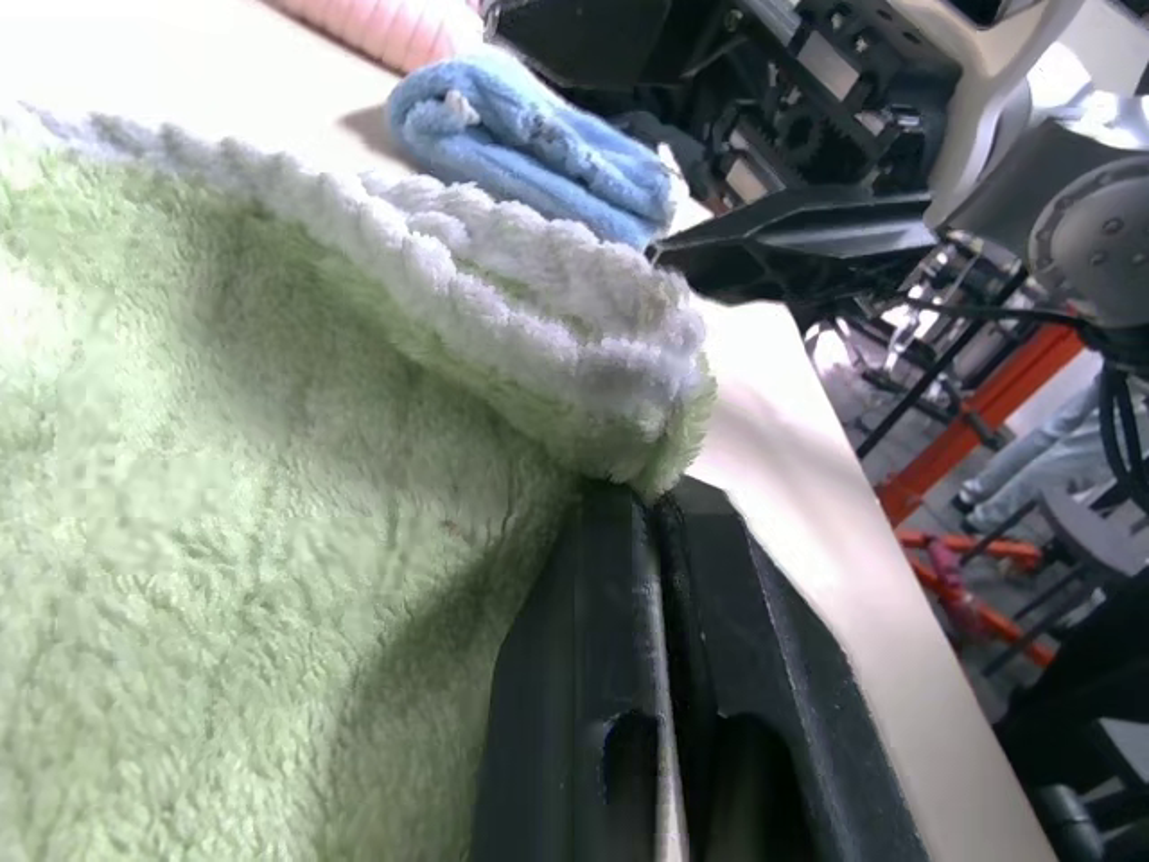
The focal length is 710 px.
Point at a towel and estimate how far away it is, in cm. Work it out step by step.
Position in the image: (473, 117)
Edge pixels: (404, 80), (673, 215)
Span in the image = √((673 − 404)² + (215 − 80)²) = 301 px
Actual span ≈ 14.4 cm
Distance = focal length × actual span / span in the image = 710 × 14.4 / 301 = 34.0 cm
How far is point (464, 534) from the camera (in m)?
0.084
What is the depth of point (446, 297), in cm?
8.5
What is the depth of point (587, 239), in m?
0.091
